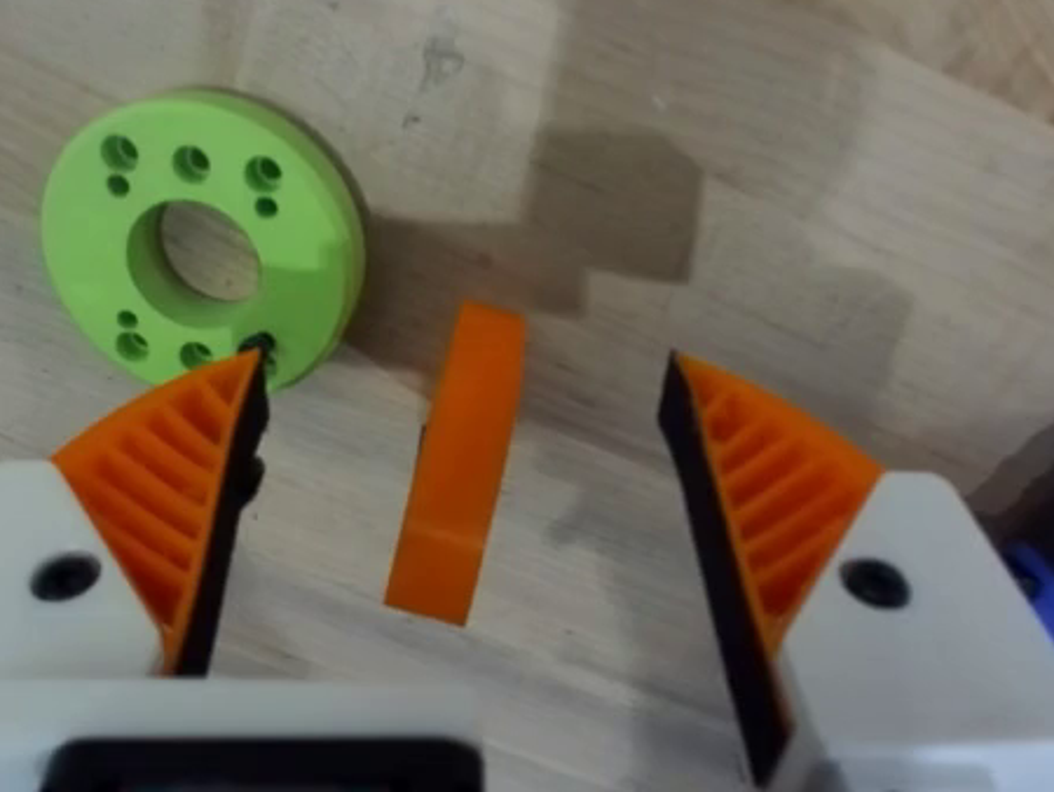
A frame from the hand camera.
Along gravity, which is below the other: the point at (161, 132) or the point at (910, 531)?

The point at (161, 132).

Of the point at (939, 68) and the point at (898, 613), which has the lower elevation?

The point at (939, 68).

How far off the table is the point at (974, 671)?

6.7 in.

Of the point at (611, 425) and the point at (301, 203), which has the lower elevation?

The point at (611, 425).

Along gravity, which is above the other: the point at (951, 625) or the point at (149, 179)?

The point at (951, 625).

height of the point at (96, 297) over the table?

0.8 in.

